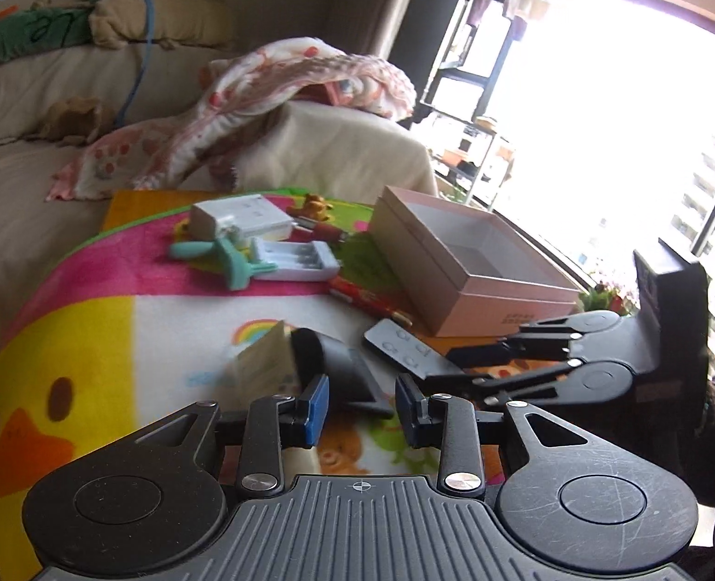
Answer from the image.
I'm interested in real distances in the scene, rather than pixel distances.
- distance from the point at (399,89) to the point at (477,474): 61.6 cm
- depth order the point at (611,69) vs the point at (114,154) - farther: the point at (611,69)
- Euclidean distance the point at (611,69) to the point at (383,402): 262.7 cm
